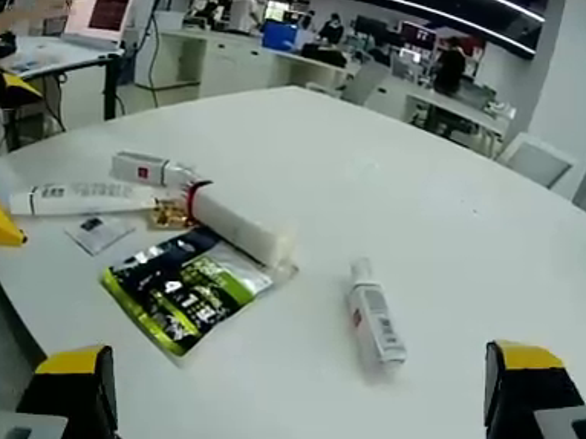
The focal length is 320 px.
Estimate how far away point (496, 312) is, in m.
0.327
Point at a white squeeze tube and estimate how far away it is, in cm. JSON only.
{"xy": [214, 205], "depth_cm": 33.7}
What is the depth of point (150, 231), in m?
0.325
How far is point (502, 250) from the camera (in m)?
0.465
